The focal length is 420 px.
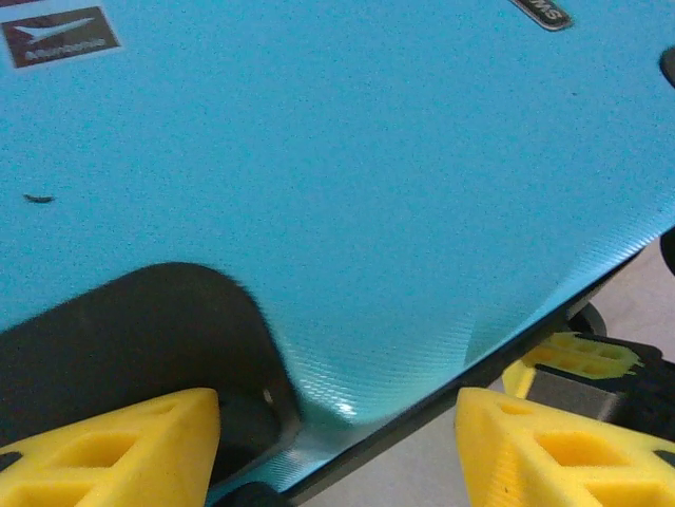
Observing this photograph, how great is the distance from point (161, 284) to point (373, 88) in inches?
3.41

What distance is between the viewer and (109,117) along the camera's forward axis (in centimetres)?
11.7

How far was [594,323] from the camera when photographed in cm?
29.3

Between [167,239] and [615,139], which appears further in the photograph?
[615,139]

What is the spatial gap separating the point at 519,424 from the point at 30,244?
0.375ft

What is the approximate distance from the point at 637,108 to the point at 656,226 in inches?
1.79

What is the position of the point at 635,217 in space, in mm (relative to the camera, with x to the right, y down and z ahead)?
(90, -11, 122)

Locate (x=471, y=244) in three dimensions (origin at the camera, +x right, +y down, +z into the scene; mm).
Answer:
(37, -3, 109)

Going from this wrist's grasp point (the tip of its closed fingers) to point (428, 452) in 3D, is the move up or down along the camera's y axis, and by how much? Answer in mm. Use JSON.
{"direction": "down", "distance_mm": 101}

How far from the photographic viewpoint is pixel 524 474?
0.062 meters

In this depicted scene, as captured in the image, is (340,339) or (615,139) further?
(615,139)

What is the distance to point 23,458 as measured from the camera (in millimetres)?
62

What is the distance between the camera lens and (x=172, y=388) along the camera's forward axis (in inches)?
3.57

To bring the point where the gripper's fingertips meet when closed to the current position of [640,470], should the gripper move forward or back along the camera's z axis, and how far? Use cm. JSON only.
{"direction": "back", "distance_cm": 3.5}

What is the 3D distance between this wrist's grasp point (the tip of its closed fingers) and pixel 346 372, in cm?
1.0

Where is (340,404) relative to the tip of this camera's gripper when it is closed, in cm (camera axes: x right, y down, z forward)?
(0.1, 0.0, 0.4)

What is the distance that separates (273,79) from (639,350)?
200mm

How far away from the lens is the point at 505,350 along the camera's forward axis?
0.372 ft

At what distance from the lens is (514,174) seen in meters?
0.123

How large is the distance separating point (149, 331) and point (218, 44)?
0.300ft

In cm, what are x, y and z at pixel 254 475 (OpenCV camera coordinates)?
(-1.8, 5.3, 9.9)

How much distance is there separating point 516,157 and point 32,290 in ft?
0.443

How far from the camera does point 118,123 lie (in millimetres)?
117

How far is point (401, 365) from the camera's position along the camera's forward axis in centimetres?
9.8
